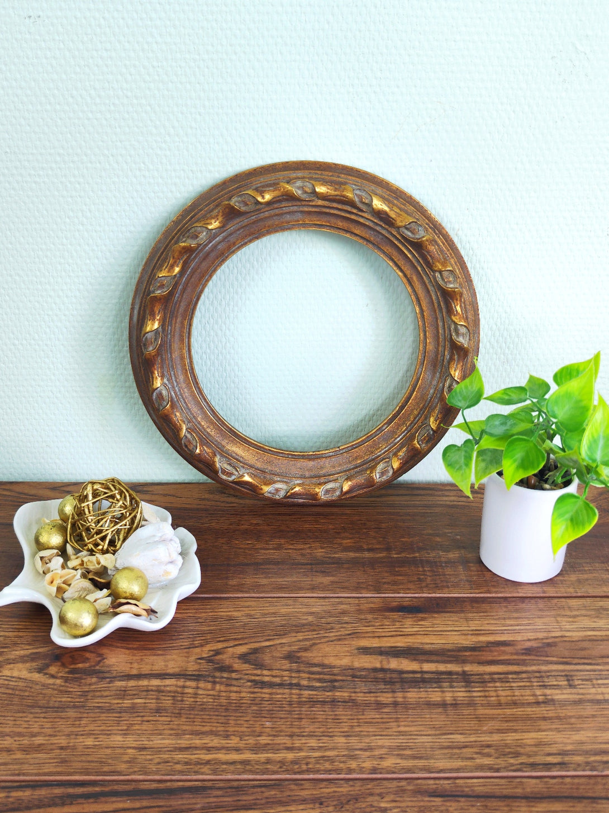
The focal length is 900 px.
Query: Tell me the distance from the viewpoint to the green leaf at pixel (573, 401). A rough figure will do.
Result: roughly 68 cm
Query: What distance is the white ceramic planter from the camera at? A rough figure will do.
Result: roughly 75 cm
Query: Am I right that the white shell ornament is wider than 3 cm? True or false?
Result: true
